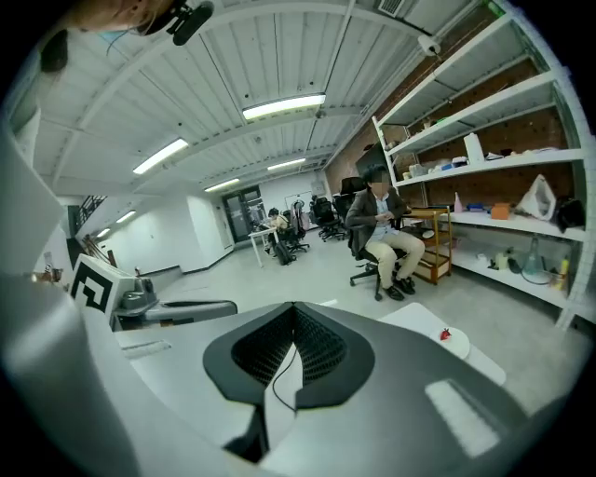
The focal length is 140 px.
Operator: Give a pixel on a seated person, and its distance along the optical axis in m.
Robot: 381,232, 1.17 m
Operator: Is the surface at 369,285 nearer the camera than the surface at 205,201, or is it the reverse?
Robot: The surface at 369,285.
